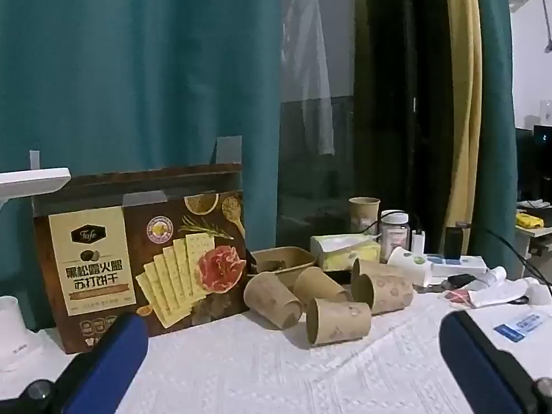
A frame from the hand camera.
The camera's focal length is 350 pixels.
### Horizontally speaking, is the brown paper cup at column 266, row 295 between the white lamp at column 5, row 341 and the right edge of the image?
yes

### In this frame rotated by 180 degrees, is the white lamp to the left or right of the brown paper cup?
right

